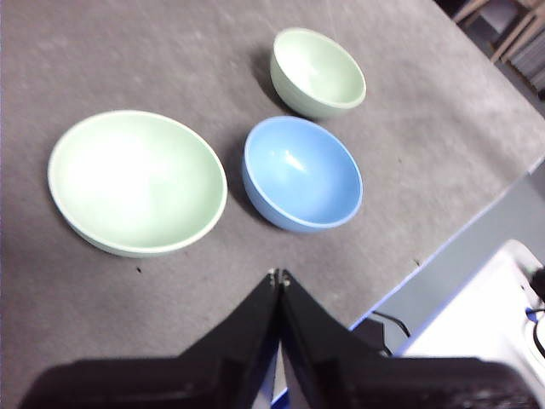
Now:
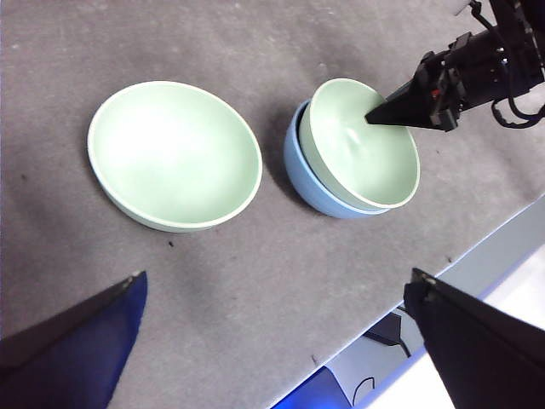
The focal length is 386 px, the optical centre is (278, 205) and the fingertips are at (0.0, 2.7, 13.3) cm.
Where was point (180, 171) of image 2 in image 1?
[145, 197]
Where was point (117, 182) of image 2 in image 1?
[81, 213]
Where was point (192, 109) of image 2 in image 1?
[155, 136]
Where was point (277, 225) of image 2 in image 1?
[246, 242]
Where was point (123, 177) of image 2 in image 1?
[88, 207]
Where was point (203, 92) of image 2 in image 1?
[165, 119]
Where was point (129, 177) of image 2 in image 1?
[93, 207]
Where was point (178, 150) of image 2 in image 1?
[143, 176]
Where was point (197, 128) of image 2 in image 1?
[162, 153]
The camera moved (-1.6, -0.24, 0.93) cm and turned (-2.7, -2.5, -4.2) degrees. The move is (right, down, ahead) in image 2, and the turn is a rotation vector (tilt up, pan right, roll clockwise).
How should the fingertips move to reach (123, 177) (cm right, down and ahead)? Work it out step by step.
Same point in image 1: (88, 207)
Lens distortion: small
Without the rotation = (88, 207) rotated by (2.7, 2.5, 4.2) degrees = (109, 176)
Parallax in x = 109 - 123 = -14 px
Pixels from centre = 109 - 278 = -169 px
Depth = (focal length * move right - pixels from centre * move ahead) / parallax = (386 * (-1.6) - (-169) * 0.93) / (-14) = (-617.6 - (-157.17)) / (-14) = -460.43 / (-14) = 32.9 cm
Right of the camera = (x - centre x) * depth / focal length = (123 - 278) * 32.9 / 386 = -13.2 cm
Down from the camera = (y - centre y) * depth / focal length = (177 - 205) * 32.9 / 386 = -2.4 cm
From the fingertips = (right, down, depth) - fingertips = (-13.2, -2.4, 32.9) - (0.0, 2.7, 13.3) = (-13.2, -5.1, 19.6) cm
Would closing now pinch that exact spot? no
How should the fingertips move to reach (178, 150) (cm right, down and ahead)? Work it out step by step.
Same point in image 1: (143, 176)
Lens distortion: small
Without the rotation = (143, 176) rotated by (2.7, 2.5, 4.2) degrees = (164, 149)
Parallax in x = 164 - 178 = -14 px
Pixels from centre = 164 - 278 = -114 px
Depth = (focal length * move right - pixels from centre * move ahead) / parallax = (386 * (-1.6) - (-114) * 0.93) / (-14) = (-617.6 - (-106.02)) / (-14) = -511.58 / (-14) = 36.5 cm
Right of the camera = (x - centre x) * depth / focal length = (178 - 278) * 36.5 / 386 = -9.5 cm
Down from the camera = (y - centre y) * depth / focal length = (150 - 205) * 36.5 / 386 = -5.2 cm
From the fingertips = (right, down, depth) - fingertips = (-9.5, -5.2, 36.5) - (0.0, 2.7, 13.3) = (-9.5, -7.9, 23.2) cm
Would closing now pinch that exact spot? no
